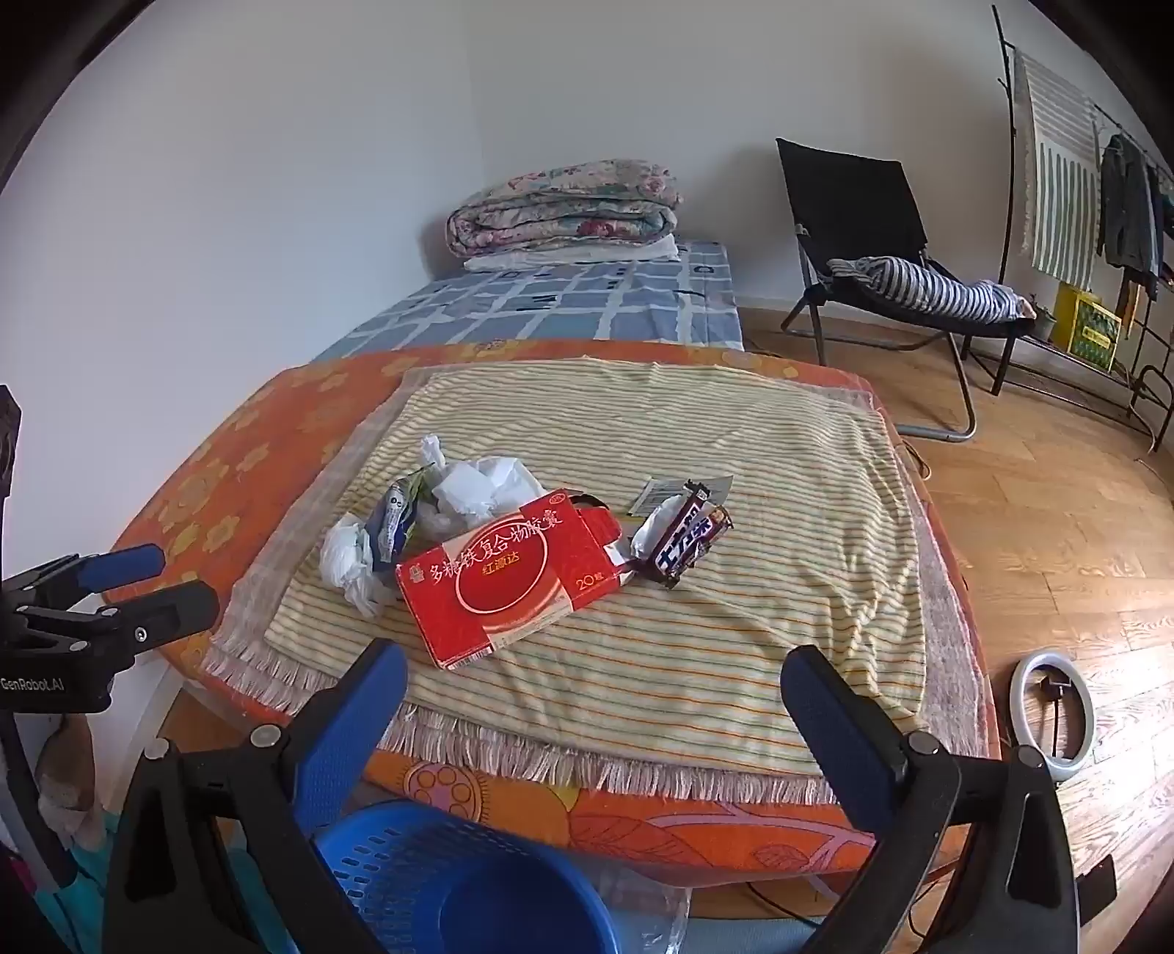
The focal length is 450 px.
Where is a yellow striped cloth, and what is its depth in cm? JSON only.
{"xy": [658, 674], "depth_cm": 27.2}
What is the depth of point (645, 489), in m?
0.40
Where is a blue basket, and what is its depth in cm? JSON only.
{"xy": [434, 882], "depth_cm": 34.8}
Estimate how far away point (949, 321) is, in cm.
71.3
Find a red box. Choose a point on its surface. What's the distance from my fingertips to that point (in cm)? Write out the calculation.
Where the fingertips would meet: pixel (593, 636), depth ≈ 12.9 cm
Red box: pixel (515, 574), depth ≈ 29.9 cm
Forward = object depth − fingertip depth = 29.9 − 12.9 = 17.0 cm
Right of the fingertips ≈ -5.1 cm
Down from the fingertips ≈ 0.6 cm
Straight-line distance = √(forward² + right² + down²) = √(17.0² + (-5.1)² + 0.6²) = 17.8 cm
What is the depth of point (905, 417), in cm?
104.6
